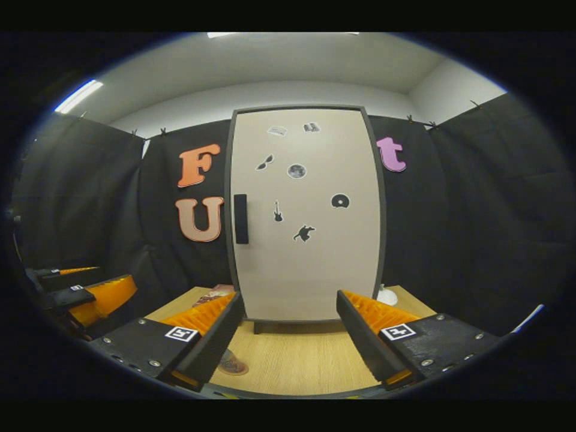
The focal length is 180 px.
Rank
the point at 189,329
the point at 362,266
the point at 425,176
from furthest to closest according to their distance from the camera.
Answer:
the point at 425,176
the point at 362,266
the point at 189,329

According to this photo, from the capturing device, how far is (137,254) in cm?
82.4

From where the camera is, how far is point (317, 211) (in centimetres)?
37.2

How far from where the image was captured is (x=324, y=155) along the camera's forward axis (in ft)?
1.22

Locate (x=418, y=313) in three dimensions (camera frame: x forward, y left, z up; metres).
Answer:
(0.388, -0.448, -0.359)

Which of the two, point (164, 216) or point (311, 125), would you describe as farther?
point (164, 216)

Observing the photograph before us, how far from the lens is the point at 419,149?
0.82 meters

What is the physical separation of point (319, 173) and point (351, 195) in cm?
8.4

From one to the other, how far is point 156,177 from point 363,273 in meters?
1.21

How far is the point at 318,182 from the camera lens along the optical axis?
37.2 centimetres

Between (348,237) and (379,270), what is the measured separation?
11.6cm

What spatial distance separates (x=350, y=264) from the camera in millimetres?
361

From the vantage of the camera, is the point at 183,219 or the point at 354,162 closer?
the point at 354,162

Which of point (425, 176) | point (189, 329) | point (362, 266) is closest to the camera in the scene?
point (189, 329)

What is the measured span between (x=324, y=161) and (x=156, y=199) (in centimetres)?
104.1

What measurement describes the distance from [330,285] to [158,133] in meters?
1.40

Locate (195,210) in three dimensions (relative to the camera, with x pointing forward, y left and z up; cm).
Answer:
(95.1, 53.0, 4.3)

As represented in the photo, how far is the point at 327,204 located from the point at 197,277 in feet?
3.22

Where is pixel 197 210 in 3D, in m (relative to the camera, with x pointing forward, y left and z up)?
(0.951, 0.521, 0.047)

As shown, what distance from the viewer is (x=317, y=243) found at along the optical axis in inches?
14.59

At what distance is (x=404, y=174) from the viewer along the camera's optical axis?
85.2 centimetres

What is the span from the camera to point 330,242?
14.47 inches

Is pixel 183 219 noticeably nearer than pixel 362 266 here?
No
